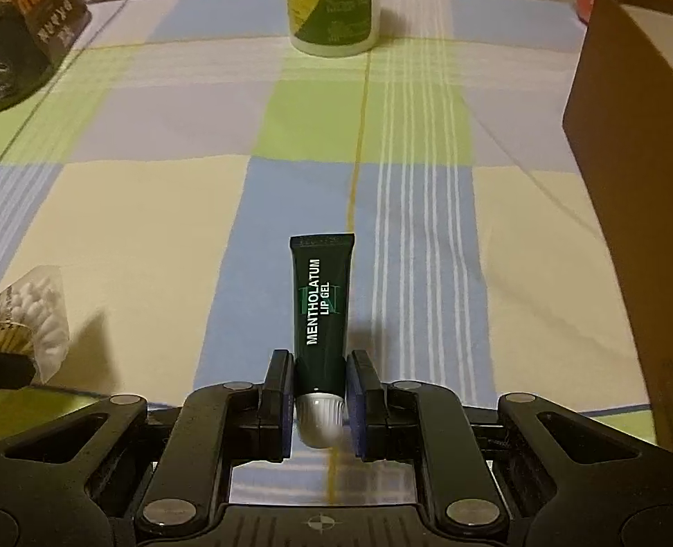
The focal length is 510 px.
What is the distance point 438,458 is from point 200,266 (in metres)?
0.23

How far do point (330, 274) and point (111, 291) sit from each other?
170 millimetres

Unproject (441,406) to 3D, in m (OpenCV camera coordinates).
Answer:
(0.019, 0.024, 0.090)

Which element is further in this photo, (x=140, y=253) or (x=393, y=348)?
(x=140, y=253)

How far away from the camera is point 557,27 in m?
0.45

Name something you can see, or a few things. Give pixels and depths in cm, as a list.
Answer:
- open brown cardboard box (668, 210): 21.2 cm
- swab bag (42, 314): 20.6 cm
- dark green lip gel tube (322, 306): 15.3 cm
- dark wrapped bowl (3, 51): 36.0 cm

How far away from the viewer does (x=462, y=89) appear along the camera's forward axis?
0.38 meters

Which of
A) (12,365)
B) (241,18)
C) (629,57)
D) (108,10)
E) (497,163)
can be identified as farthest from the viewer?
(108,10)

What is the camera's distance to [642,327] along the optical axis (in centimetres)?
23.8

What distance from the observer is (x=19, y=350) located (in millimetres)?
195

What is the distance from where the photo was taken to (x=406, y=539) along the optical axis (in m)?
0.06

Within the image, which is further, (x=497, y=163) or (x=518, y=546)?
(x=497, y=163)

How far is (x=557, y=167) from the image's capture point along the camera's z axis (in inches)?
12.84

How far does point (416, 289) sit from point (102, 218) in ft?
0.66

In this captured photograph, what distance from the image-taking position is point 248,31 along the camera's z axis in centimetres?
44.1

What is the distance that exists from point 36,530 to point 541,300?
0.26 metres

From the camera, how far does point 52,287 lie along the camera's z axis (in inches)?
8.60

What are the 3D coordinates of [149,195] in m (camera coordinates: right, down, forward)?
(-0.121, -0.049, 0.317)
